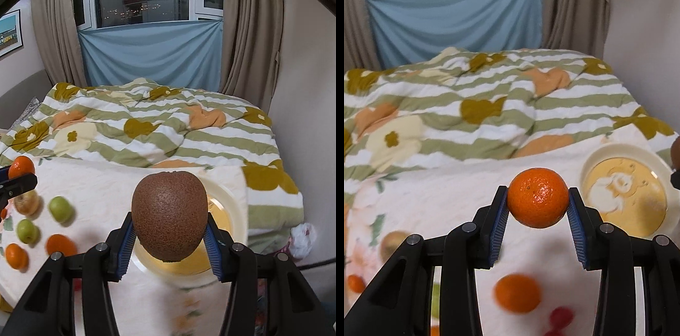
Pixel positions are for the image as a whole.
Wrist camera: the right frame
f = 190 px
how far away is the cream plate at (675, 201) from the camera in this shot
Answer in inches. Roughly is fine.

10

Wider than 1 in? I mean the tangerine at (537, 198).

yes

